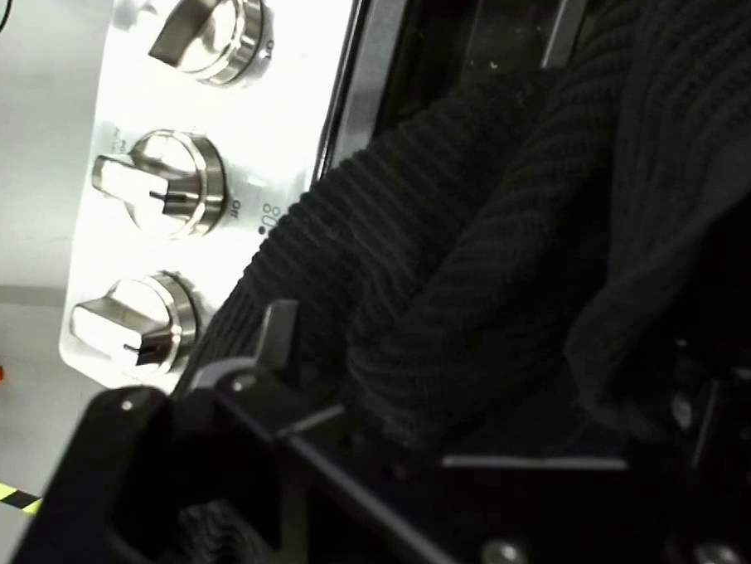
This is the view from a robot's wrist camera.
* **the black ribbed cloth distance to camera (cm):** 15.8
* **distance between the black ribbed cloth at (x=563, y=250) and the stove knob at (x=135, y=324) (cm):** 18.8
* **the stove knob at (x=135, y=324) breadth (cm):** 4.5
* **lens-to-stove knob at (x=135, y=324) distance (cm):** 26.7
